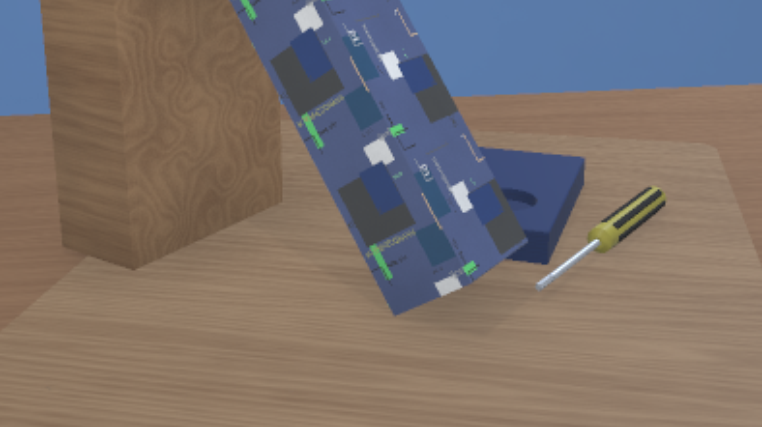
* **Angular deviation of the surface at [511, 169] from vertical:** 90°
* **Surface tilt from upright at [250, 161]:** 0°
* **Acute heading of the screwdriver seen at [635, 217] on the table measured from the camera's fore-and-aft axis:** 36°
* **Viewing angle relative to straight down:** 69°
